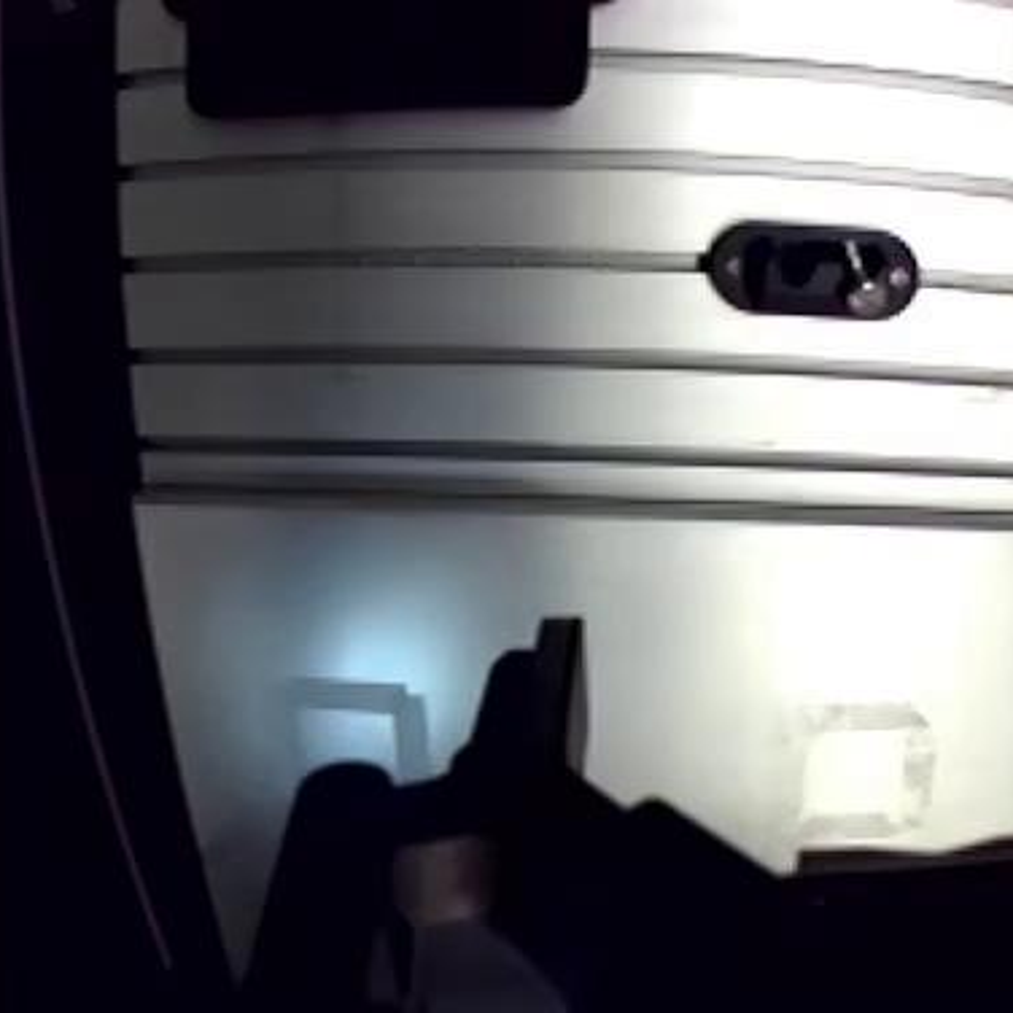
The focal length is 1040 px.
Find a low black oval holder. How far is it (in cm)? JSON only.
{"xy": [814, 268], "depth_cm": 48.2}
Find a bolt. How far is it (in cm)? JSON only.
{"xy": [893, 276], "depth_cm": 48.9}
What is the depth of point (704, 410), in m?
0.52
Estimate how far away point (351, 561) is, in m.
0.53
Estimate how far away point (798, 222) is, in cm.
49.1
